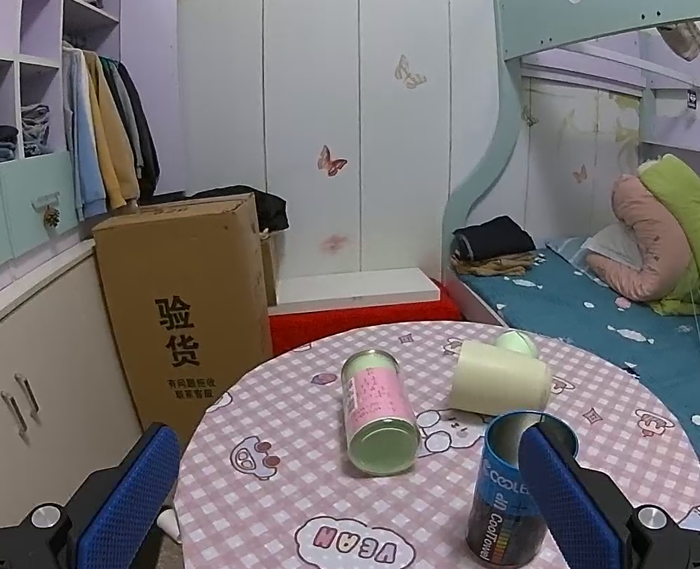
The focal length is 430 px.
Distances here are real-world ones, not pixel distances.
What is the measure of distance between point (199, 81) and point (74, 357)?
119.8 cm

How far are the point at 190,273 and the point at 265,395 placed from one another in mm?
688

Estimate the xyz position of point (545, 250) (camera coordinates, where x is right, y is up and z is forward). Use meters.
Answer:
(0.964, 0.175, 1.971)

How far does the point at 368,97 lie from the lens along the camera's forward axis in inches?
65.56

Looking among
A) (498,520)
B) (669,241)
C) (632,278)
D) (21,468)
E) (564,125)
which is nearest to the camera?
(498,520)

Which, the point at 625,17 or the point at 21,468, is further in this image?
the point at 625,17

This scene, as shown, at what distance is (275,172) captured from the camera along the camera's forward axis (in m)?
1.723

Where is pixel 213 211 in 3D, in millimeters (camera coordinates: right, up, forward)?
(-348, 190, 1058)

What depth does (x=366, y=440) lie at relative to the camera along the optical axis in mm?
356

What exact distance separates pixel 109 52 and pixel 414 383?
171.9 cm

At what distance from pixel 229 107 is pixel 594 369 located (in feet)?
5.263

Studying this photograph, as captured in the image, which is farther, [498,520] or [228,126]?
[228,126]

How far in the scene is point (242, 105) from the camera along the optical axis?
1.612 metres

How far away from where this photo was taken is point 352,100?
5.451 ft

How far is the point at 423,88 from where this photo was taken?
167.4cm

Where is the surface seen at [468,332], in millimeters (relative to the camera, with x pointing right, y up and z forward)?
(182, -73, 642)

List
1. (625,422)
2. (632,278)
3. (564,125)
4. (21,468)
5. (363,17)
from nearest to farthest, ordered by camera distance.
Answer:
(625,422) < (21,468) < (632,278) < (363,17) < (564,125)

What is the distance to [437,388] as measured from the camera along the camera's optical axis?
1.655 ft

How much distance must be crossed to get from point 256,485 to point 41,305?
761 millimetres

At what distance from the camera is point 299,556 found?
28.6 cm

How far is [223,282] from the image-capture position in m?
1.115

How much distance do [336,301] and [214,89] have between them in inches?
39.25

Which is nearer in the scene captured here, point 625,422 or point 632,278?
point 625,422
